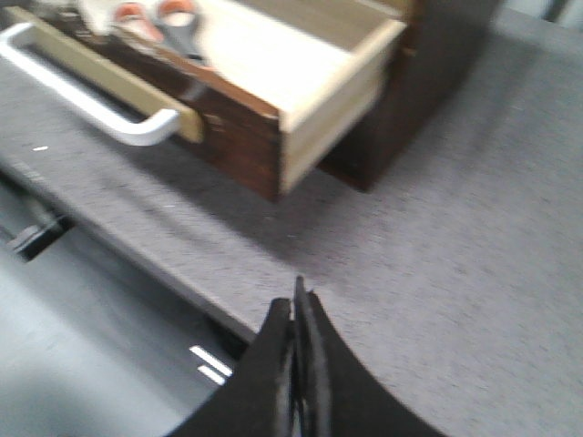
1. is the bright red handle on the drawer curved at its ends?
the handle is white, not red
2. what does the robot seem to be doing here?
opening or closing a drawer
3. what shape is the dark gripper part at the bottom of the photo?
pointed, like a triangle
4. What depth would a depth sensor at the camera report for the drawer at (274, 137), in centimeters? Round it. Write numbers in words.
Twenty-five centimetres.
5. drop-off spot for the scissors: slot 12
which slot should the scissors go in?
slot 12
